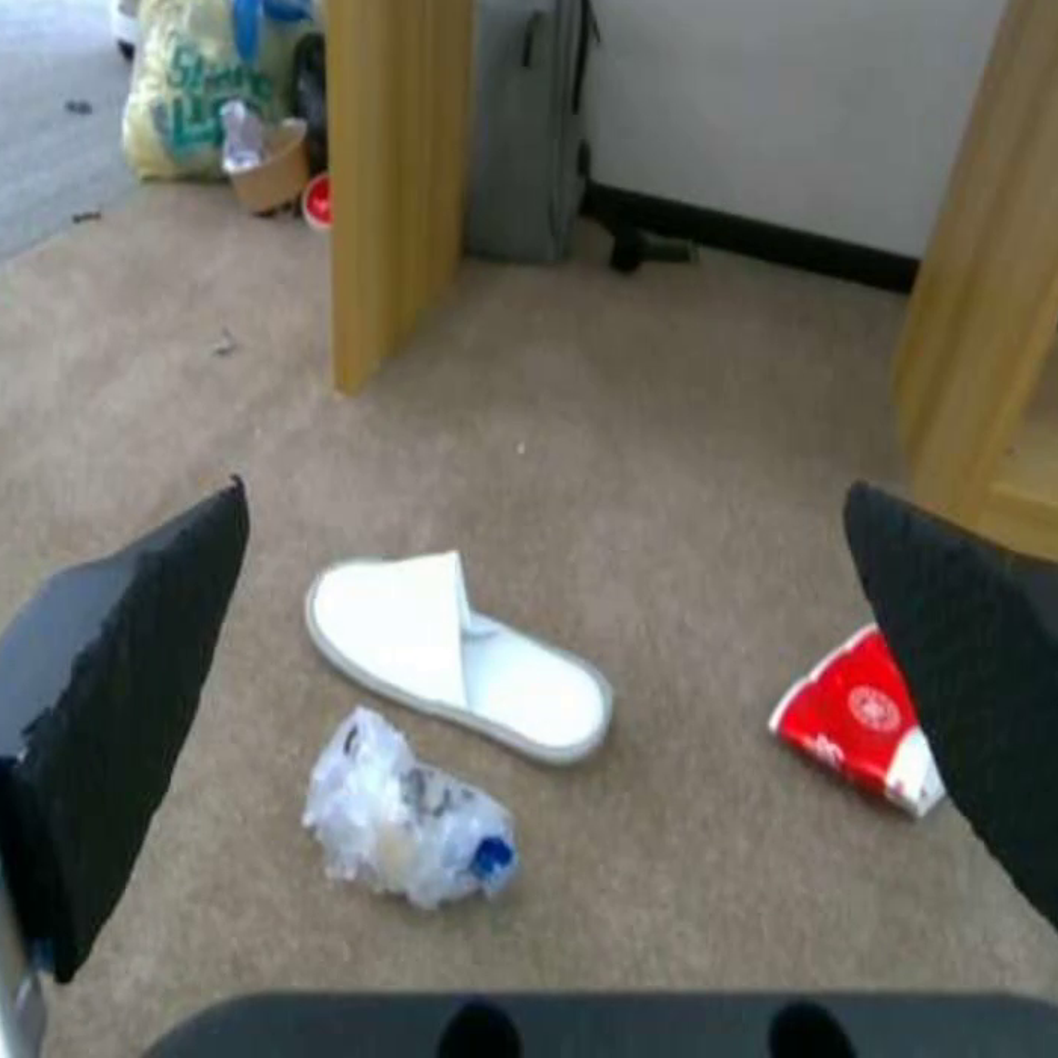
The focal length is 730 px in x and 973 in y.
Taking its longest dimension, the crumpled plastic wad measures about 139 millimetres.
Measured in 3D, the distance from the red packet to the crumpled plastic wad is 370 millimetres.
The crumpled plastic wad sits 458 millimetres from the camera.
